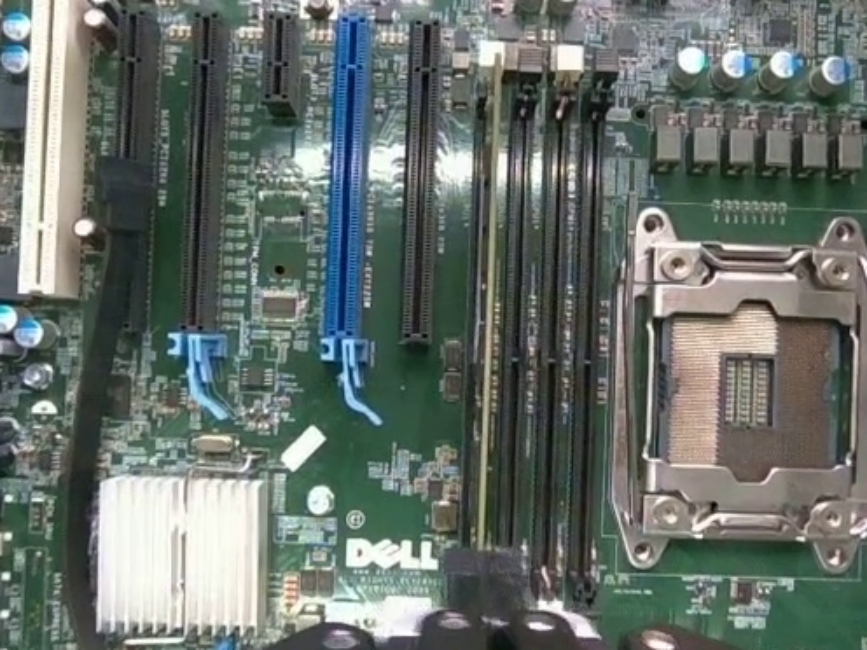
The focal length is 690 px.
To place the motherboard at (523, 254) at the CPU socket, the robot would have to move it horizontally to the right in the image.
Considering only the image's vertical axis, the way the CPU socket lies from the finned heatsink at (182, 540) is up.
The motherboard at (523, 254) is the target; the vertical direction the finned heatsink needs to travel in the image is up.
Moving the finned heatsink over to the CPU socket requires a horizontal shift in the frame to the right.
